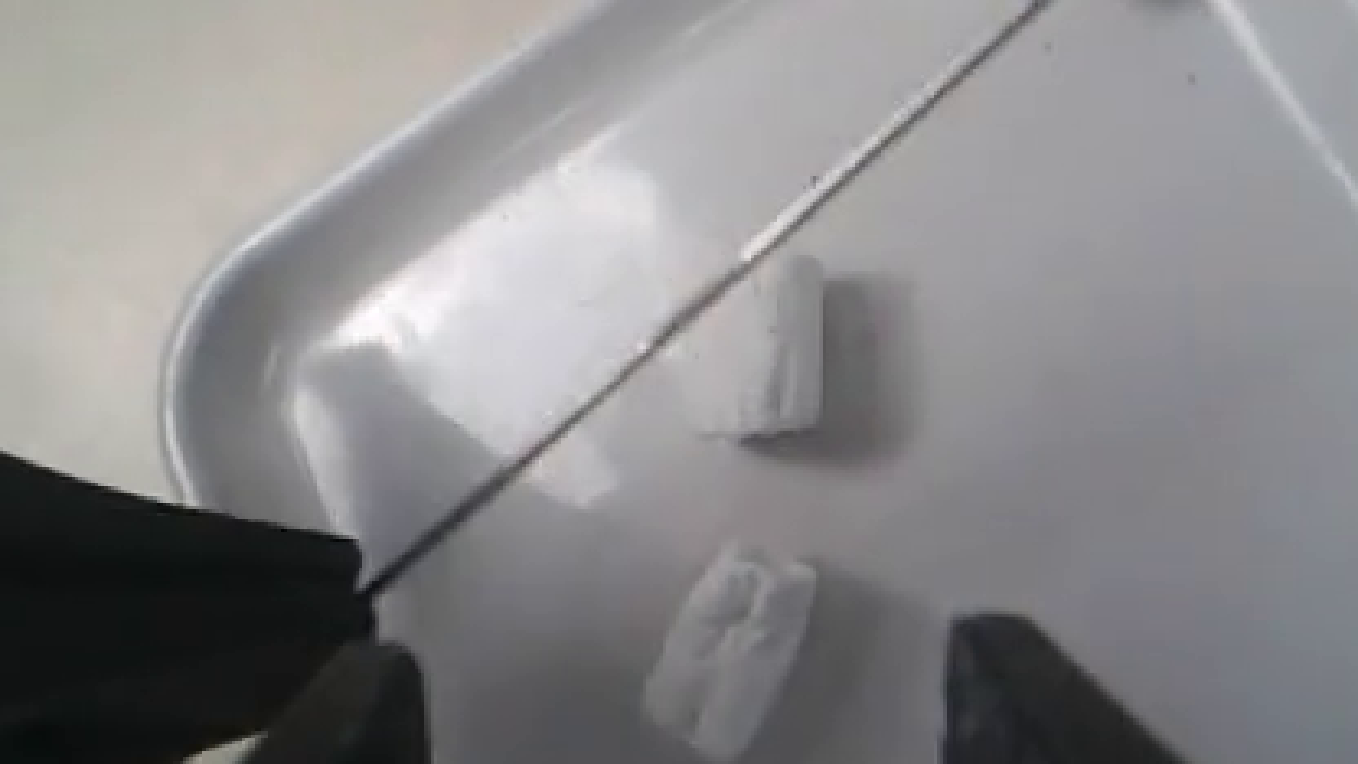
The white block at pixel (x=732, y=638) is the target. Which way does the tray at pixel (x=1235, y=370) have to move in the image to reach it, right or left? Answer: left
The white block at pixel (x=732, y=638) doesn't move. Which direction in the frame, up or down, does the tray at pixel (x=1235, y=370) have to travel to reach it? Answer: down
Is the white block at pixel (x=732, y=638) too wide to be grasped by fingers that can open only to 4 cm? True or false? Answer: false
